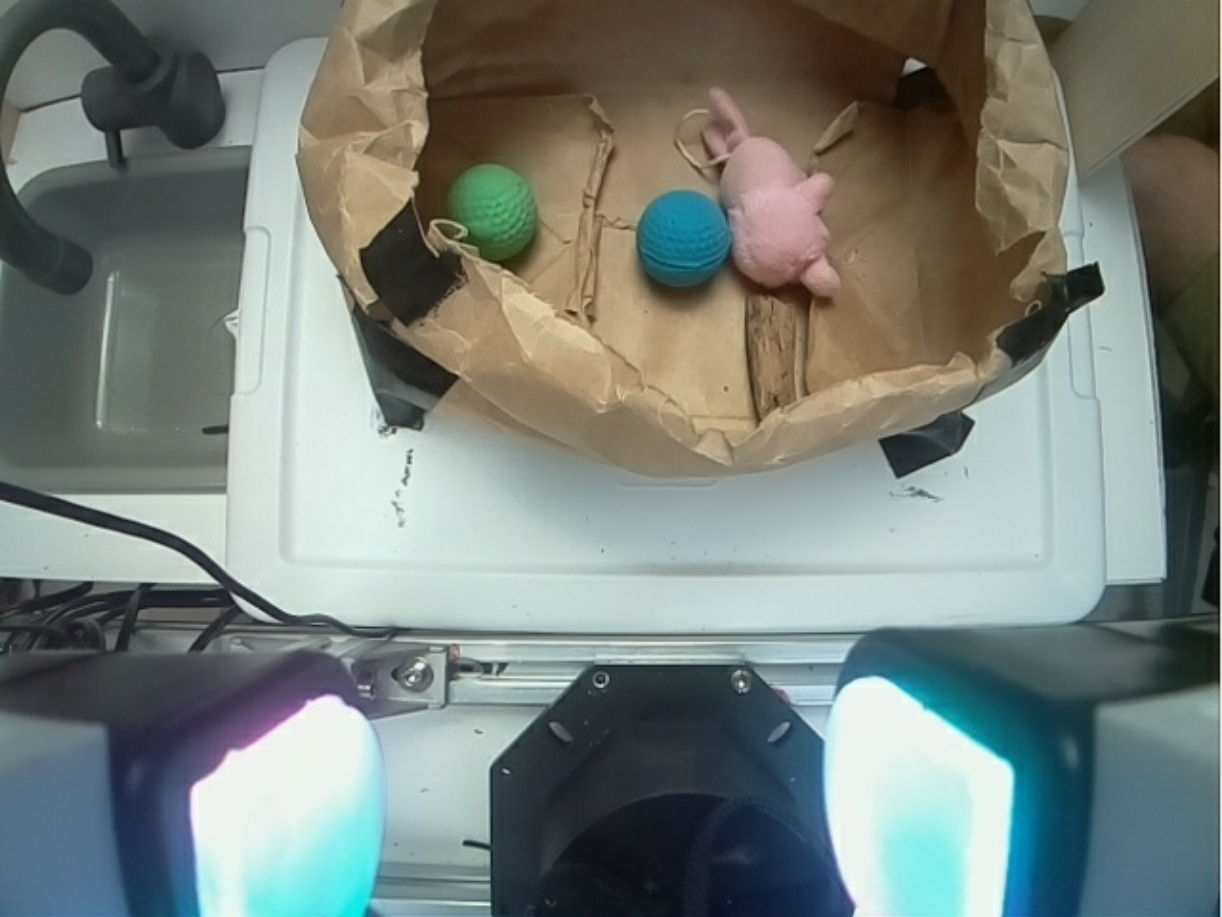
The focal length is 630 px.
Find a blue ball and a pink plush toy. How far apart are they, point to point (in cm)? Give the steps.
Blue ball: pixel (686, 241), depth ≈ 26.2 cm
Pink plush toy: pixel (772, 213), depth ≈ 26.2 cm
Gap across the image ≈ 3.9 cm
Depth gap = 26.2 - 26.2 = 0.0 cm
Straight-line distance = √(gap across the image² + depth gap²) = √(3.9² + 0.0²) = 3.9 cm
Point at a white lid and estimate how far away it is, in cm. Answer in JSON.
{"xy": [671, 526], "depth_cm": 28.3}
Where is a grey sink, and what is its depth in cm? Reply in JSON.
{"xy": [115, 342], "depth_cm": 31.1}
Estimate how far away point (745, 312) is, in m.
0.293
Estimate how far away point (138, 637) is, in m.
0.287
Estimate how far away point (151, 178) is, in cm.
31.4
